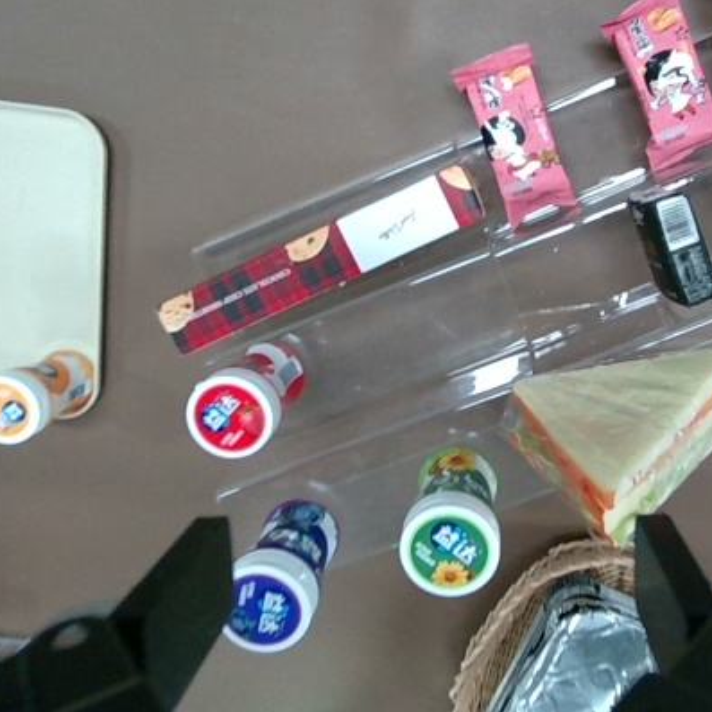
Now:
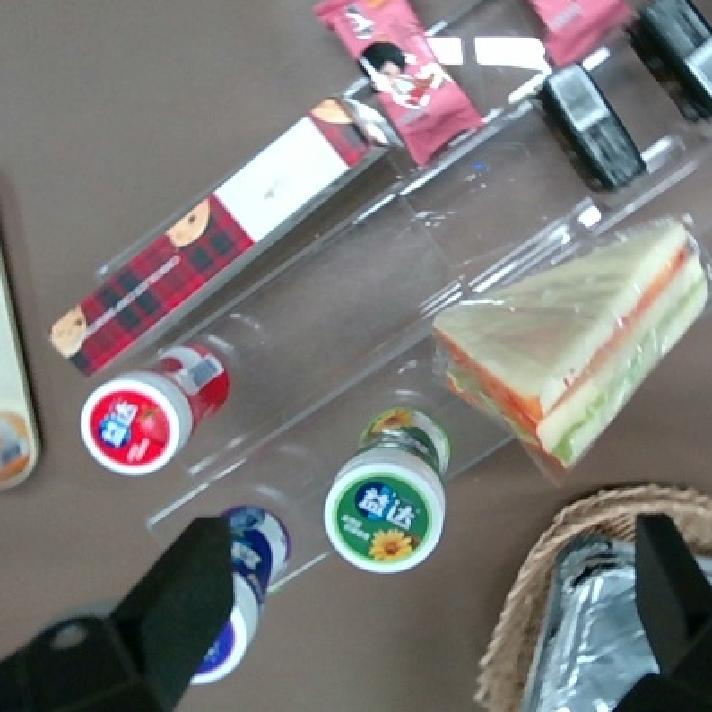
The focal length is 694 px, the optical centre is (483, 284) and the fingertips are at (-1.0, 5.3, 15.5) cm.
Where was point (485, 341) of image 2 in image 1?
[562, 422]
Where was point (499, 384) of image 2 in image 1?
[574, 466]
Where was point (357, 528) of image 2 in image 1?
[426, 555]
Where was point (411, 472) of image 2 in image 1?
[481, 519]
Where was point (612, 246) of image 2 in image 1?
[677, 356]
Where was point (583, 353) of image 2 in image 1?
[650, 458]
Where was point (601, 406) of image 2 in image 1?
[652, 500]
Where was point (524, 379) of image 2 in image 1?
[602, 472]
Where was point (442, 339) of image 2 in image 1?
[518, 404]
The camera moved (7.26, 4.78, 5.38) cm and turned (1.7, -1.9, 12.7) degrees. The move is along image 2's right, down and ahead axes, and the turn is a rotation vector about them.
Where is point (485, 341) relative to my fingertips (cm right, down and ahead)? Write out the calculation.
Same point in image 1: (562, 422)
Lens distortion: small
Without the rotation = (562, 422) rotated by (-1.7, 1.9, -12.7) degrees = (617, 421)
Shift in x = 617 − 485 = 132 px
Pixels from centre = 617 − 483 = 134 px
Depth = (focal length × move right − pixels from centre × move ahead) / shift = (694 × 7.26 − 134 × 5.38) / 132 = (5038.44 − 720.92) / 132 = 4317.52 / 132 = 32.7 cm
Right of the camera = (x − centre x) × depth / focal length = (485 − 483) × 32.7 / 694 = 0.1 cm
Down from the camera = (y − centre y) × depth / focal length = (341 − 284) × 32.7 / 694 = 2.7 cm
Offset = (right, down, depth) − fingertips = (0.1, 2.7, 32.7) − (-1.0, 5.3, 15.5) = (1.1, -2.6, 17.2) cm
Would the fingertips close on that exact spot? no
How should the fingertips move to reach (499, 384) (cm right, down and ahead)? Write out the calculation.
Same point in image 1: (574, 466)
Lens distortion: small
Without the rotation = (574, 466) rotated by (-1.7, 1.9, -12.7) degrees = (639, 462)
Shift in x = 639 − 499 = 140 px
Pixels from centre = 639 − 483 = 156 px
Depth = (focal length × move right − pixels from centre × move ahead) / shift = (694 × 7.26 − 156 × 5.38) / 140 = (5038.44 − 839.28) / 140 = 4199.16 / 140 = 30.0 cm
Right of the camera = (x − centre x) × depth / focal length = (499 − 483) × 30.0 / 694 = 0.7 cm
Down from the camera = (y − centre y) × depth / focal length = (384 − 284) × 30.0 / 694 = 4.3 cm
Offset = (right, down, depth) − fingertips = (0.7, 4.3, 30.0) − (-1.0, 5.3, 15.5) = (1.7, -1.0, 14.5) cm
Would the fingertips close on that exact spot? no
